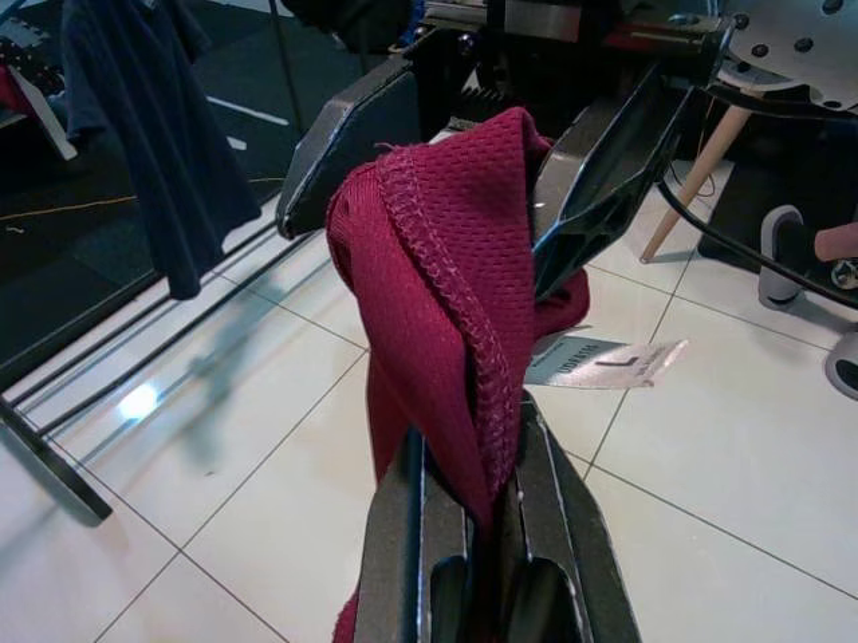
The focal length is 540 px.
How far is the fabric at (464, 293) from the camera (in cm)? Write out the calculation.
True span ≈ 5.2 cm
Edge pixels: (434, 145), (503, 485)
Span in pixels = sqrt((503 - 434)^2 + (485 - 145)^2) = 347 px
Distance from the camera = focal length * true span / span in pixels = 540 * 5.2 / 347 = 8.1 cm
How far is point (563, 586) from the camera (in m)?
0.062
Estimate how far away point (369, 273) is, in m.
0.079
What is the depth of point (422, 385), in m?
0.071
